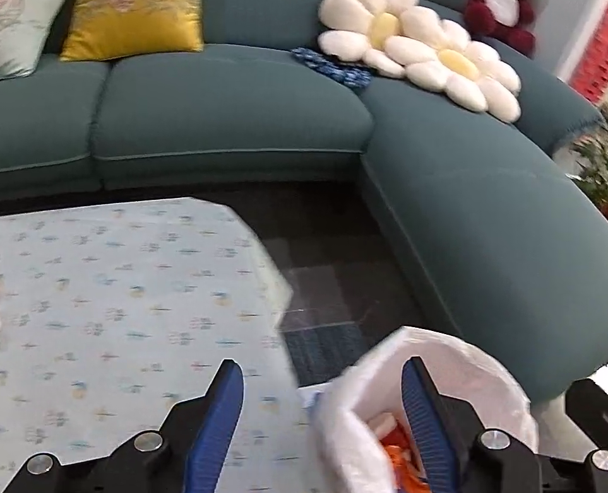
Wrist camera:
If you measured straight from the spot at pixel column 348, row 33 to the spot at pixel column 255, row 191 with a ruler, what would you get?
Between the spot at pixel column 348, row 33 and the spot at pixel column 255, row 191, the distance is 656 millimetres.

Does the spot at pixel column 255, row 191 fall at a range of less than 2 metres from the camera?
Yes

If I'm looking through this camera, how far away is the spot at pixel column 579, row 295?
In camera coordinates, the spot at pixel column 579, row 295 has a depth of 649 millimetres.

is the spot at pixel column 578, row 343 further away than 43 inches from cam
No

